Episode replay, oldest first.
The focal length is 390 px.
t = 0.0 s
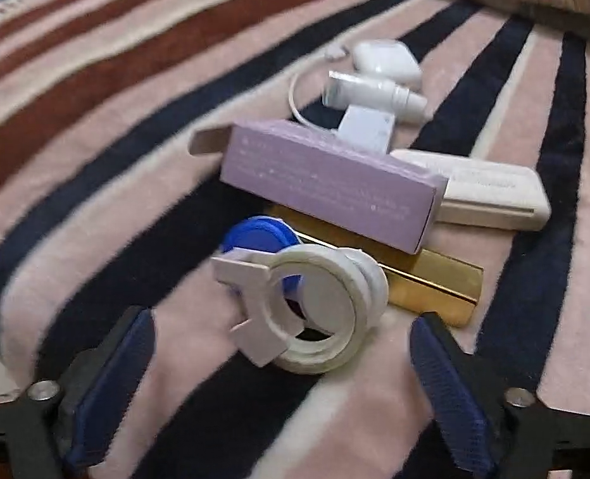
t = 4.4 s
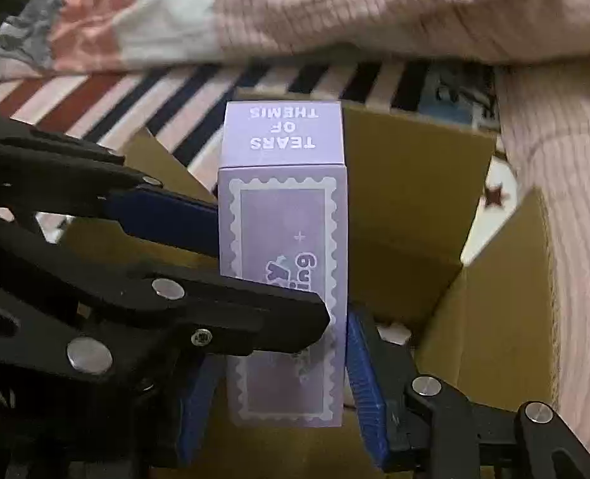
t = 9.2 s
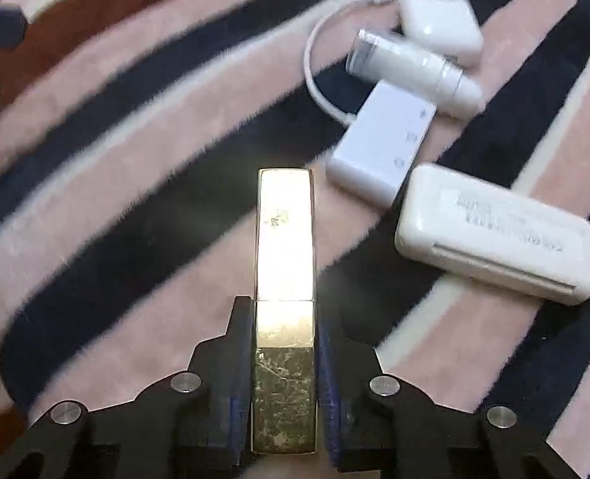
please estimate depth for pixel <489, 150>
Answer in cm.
15.3 centimetres
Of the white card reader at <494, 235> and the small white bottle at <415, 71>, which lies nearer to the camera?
the white card reader
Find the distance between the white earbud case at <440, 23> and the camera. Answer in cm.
16.4 centimetres
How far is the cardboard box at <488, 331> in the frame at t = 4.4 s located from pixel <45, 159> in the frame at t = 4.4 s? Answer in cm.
17.7 centimetres
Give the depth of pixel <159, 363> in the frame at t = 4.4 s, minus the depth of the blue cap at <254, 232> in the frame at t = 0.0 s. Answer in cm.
-6.9 centimetres
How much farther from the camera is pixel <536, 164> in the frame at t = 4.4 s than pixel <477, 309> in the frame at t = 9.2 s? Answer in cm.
19.4 centimetres
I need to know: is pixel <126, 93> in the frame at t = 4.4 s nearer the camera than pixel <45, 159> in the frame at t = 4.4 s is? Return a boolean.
false
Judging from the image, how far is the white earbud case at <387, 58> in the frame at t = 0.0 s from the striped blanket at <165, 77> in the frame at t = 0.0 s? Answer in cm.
15.2 centimetres
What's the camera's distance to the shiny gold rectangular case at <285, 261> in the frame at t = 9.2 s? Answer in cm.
11.0 centimetres
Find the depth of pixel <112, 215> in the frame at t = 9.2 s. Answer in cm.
13.8 centimetres
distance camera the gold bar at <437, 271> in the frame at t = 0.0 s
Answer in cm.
13.6 centimetres
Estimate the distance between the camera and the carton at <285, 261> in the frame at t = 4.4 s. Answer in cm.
11.2 centimetres
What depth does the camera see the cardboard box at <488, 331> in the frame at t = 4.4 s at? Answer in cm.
14.5 centimetres
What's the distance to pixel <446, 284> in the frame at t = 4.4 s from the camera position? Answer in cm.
21.1 centimetres
